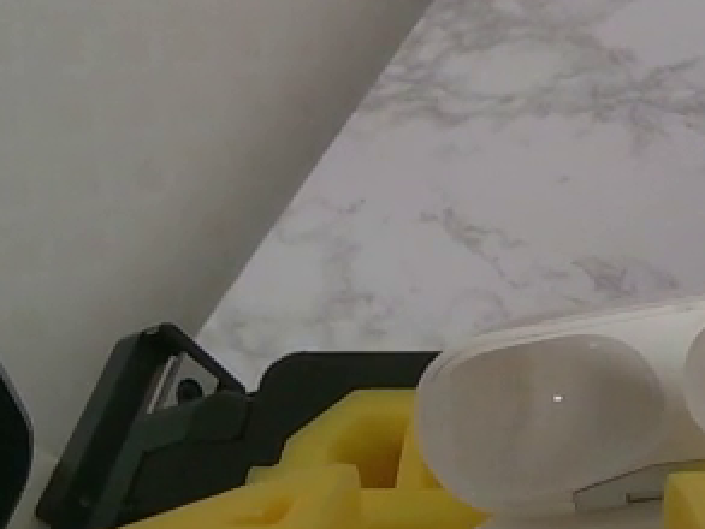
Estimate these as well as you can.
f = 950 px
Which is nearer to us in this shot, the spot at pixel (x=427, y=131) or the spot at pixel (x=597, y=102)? the spot at pixel (x=597, y=102)
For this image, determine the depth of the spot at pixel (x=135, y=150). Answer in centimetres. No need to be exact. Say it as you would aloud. seventy-five centimetres
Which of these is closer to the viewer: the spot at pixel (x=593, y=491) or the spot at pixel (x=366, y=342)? the spot at pixel (x=593, y=491)
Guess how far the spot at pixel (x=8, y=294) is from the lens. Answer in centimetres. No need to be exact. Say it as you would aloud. seventy-two centimetres
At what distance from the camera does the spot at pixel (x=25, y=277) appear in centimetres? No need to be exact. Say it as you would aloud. seventy-two centimetres
